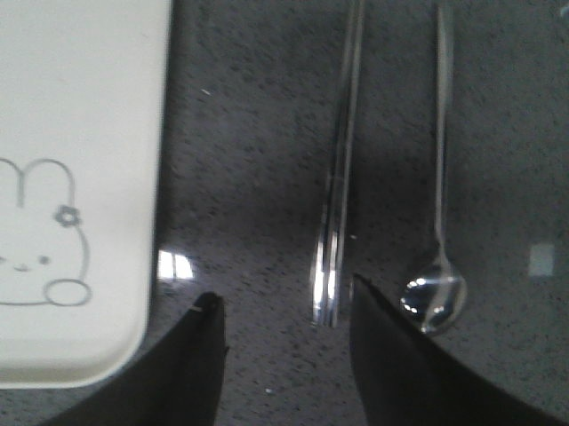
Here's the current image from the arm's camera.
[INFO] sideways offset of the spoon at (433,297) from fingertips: right: 8.0 centimetres
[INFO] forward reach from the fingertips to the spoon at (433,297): 11.2 centimetres
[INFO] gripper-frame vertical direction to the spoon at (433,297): down
